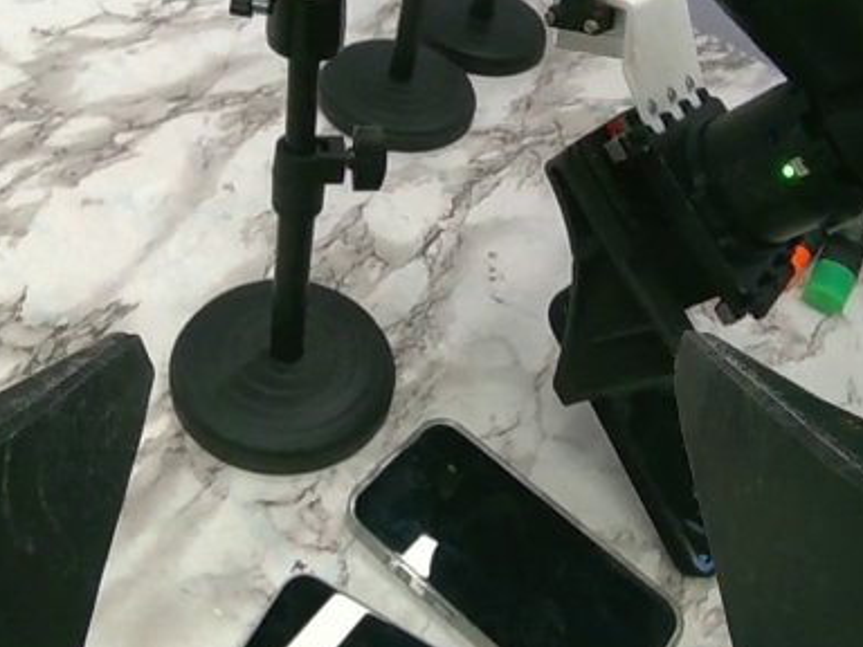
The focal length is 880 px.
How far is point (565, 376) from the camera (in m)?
0.396
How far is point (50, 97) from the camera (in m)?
0.569
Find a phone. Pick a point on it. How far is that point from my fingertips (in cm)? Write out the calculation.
Where the fingertips would meet: at (412, 354), depth: about 14.9 cm
Phone: at (571, 623), depth: about 38.3 cm
Forward = object depth - fingertip depth = 38.3 - 14.9 = 23.4 cm
Right of the fingertips: about 5.9 cm
Down from the fingertips: about 14.7 cm
Total distance = sqrt(forward^2 + right^2 + down^2) = sqrt(23.4^2 + 5.9^2 + 14.7^2) = 28.3 cm
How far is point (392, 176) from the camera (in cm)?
57.7
